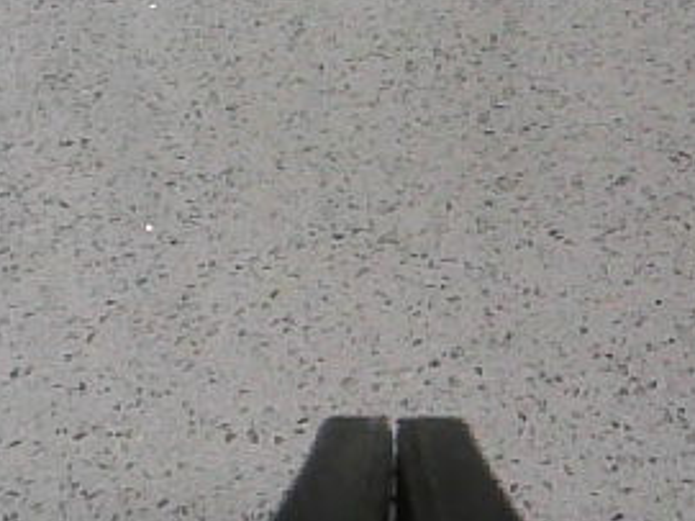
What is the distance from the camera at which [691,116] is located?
0.37 meters

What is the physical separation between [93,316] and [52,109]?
9.2 centimetres

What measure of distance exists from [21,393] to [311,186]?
9.9cm

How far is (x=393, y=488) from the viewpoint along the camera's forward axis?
100mm

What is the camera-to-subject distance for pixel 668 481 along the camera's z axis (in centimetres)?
28.2

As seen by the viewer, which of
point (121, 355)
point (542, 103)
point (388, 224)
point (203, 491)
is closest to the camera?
point (203, 491)

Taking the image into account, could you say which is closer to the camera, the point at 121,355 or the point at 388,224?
the point at 121,355

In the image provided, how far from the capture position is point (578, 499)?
0.921 feet

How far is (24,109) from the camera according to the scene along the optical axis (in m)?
0.40

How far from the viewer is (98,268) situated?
345 mm

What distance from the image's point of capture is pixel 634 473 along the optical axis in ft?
0.93

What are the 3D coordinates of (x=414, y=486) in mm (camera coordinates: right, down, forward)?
(5, 17, 99)

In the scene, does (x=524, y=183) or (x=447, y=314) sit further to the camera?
(x=524, y=183)

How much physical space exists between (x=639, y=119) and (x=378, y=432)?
0.28 m

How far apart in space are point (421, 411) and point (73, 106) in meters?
0.16

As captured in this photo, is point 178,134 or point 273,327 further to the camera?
point 178,134

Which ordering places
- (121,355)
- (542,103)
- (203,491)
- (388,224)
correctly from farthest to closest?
(542,103) > (388,224) > (121,355) > (203,491)

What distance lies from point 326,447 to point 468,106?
11.30 inches

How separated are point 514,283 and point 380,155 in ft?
0.21

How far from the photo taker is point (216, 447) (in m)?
0.30

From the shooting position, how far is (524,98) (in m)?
0.38

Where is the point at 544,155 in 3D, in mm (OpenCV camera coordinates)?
(57, -31, 363)

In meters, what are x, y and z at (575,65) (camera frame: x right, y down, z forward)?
(0.072, -0.061, 0.392)
